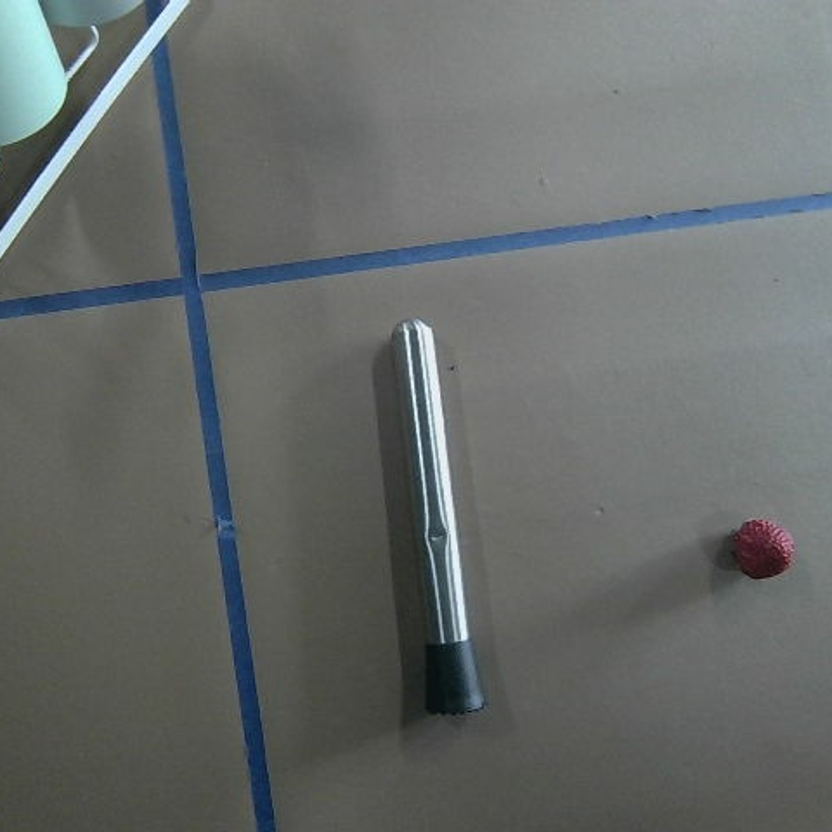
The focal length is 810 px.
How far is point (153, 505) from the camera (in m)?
0.432
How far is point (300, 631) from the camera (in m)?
0.432
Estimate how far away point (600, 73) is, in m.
0.476
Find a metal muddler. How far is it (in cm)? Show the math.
Pixel: (455, 692)
Endpoints: (419, 320), (456, 712)
Size in pixels = √((456 - 419)² + (712 - 320)²) = 394 px
Physical size ≈ 20.6 cm
Depth = focal length · physical size / size in pixels = 810 · 20.6 / 394 = 42.4 cm
